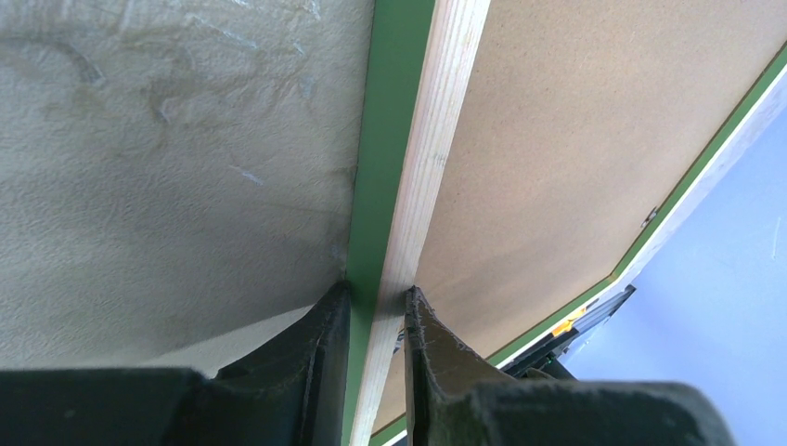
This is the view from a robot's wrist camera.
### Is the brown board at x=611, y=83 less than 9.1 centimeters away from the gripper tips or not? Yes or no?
No

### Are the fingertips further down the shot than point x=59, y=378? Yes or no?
No

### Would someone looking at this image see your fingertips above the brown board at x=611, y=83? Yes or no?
No

